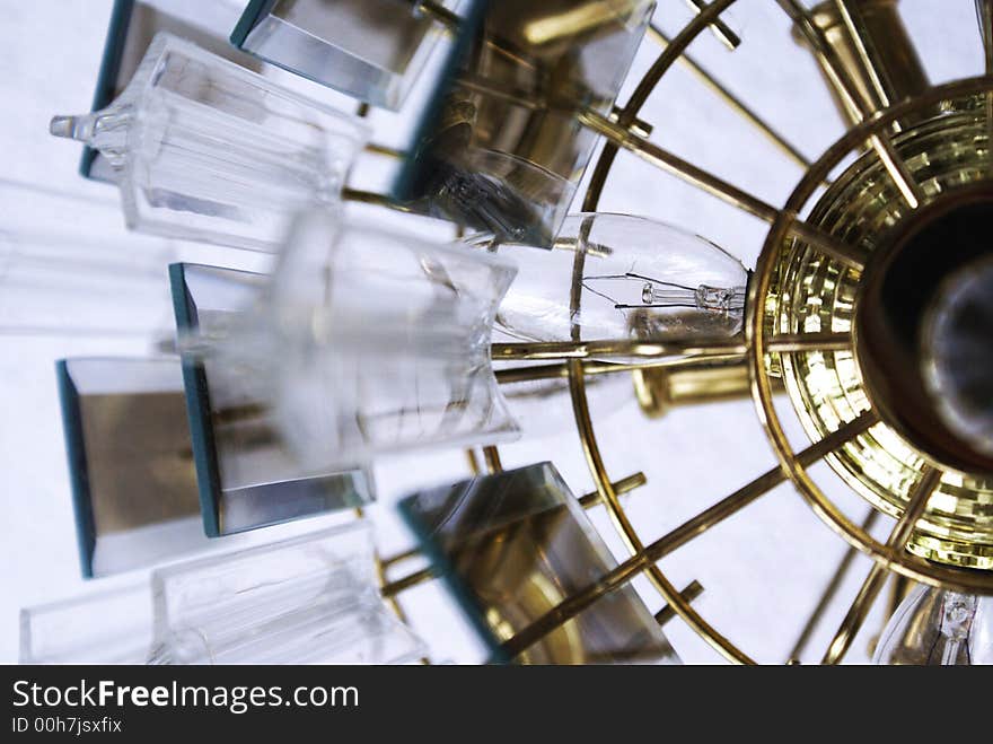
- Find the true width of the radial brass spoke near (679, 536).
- 0.4 centimeters
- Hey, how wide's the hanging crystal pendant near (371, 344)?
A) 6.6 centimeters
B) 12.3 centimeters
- A) 6.6 centimeters
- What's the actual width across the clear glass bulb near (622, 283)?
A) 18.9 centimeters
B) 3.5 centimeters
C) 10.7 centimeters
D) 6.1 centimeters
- B) 3.5 centimeters
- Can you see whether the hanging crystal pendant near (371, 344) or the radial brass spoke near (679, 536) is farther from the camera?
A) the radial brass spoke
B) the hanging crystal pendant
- A) the radial brass spoke
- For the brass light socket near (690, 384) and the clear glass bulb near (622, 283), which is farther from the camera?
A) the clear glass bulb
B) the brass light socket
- B) the brass light socket
